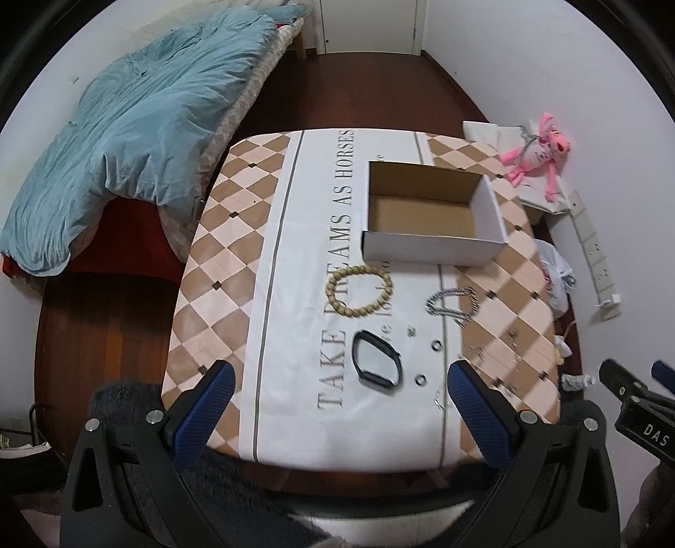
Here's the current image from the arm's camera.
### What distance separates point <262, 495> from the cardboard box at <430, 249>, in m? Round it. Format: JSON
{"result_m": 0.37}

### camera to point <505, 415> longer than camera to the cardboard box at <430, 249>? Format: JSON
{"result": false}

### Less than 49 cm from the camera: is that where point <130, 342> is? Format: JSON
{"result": false}

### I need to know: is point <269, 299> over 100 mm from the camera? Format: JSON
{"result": true}

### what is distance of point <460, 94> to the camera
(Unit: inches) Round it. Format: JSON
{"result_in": 47}

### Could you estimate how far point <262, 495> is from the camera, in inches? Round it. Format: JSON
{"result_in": 9}

